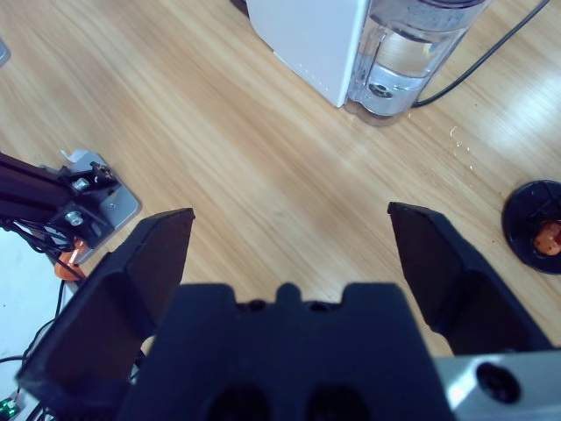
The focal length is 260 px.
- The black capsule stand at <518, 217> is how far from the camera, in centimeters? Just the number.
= 29.8
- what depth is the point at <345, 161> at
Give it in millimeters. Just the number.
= 330
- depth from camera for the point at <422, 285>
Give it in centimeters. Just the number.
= 9.5
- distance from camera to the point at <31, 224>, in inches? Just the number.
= 10.8
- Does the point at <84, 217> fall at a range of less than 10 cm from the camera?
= No.
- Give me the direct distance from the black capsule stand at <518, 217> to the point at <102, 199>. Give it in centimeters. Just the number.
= 50.3
